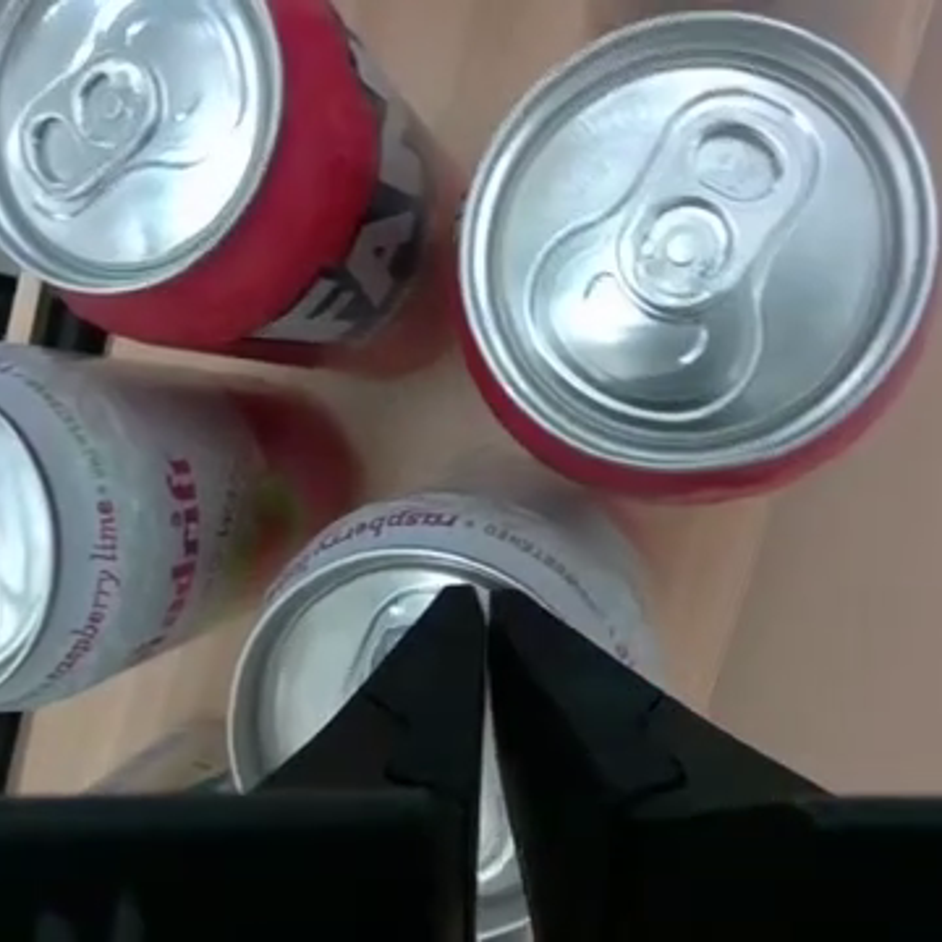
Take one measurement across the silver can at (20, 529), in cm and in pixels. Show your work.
Real span ≈ 5.9 cm
Edge pixels: (20, 346), (20, 707)
Apparent span = 707 − 346 = 361 px
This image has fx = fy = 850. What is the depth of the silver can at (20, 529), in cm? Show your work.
Distance = focal length × real span ÷ apparent span = 850 × 5.9 ÷ 361 = 13.9 cm
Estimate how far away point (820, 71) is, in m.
0.097
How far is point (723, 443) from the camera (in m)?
0.099
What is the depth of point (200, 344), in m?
0.139
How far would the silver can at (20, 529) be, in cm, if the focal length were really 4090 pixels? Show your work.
Distance = focal length × real span ÷ apparent span = 4090 × 5.9 ÷ 361 = 66.8 cm
